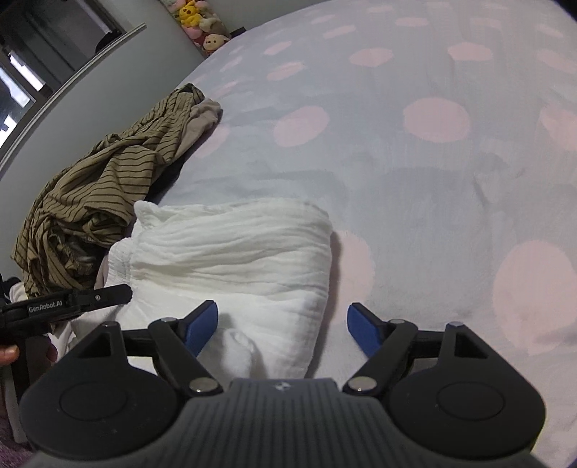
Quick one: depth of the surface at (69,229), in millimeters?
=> Estimated at 278 millimeters.
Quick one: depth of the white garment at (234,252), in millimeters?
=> Estimated at 153 millimeters.
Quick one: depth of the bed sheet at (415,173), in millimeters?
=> Estimated at 189 millimeters.
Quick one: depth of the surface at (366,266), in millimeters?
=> Estimated at 167 millimeters.
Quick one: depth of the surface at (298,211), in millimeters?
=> Estimated at 163 millimeters.
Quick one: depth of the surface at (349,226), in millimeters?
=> Estimated at 190 millimeters.
